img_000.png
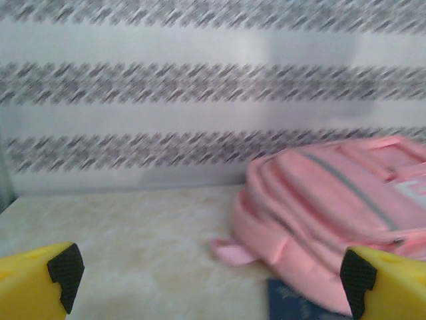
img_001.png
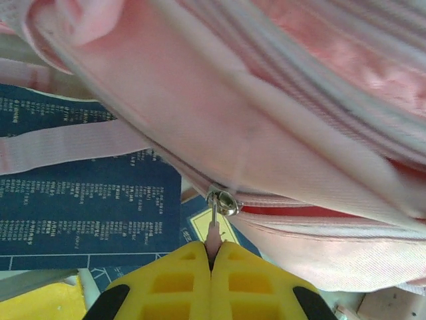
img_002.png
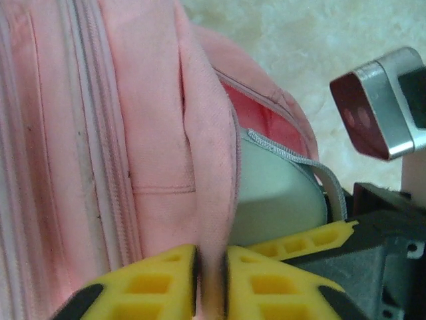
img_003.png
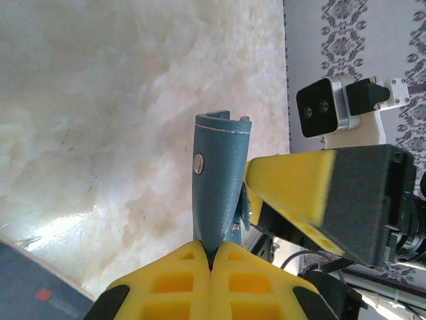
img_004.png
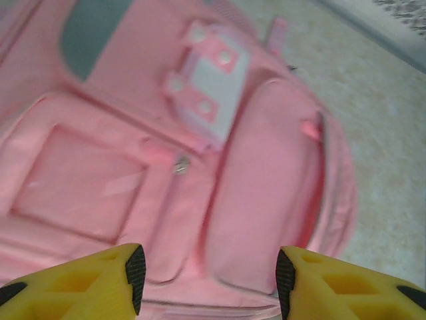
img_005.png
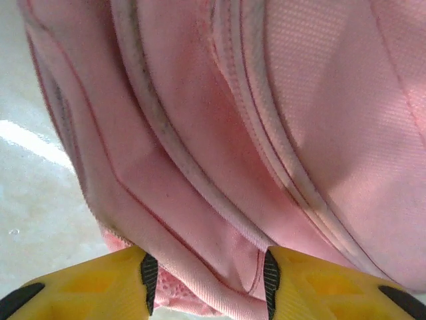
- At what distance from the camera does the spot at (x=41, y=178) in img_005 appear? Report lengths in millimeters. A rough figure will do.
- approximately 143mm
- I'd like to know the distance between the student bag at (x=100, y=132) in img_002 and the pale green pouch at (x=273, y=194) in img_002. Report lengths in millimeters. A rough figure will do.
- approximately 77mm
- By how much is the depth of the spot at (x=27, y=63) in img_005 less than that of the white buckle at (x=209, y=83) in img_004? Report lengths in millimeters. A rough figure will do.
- 128mm
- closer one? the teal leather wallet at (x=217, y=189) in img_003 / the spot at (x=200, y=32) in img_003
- the teal leather wallet at (x=217, y=189) in img_003
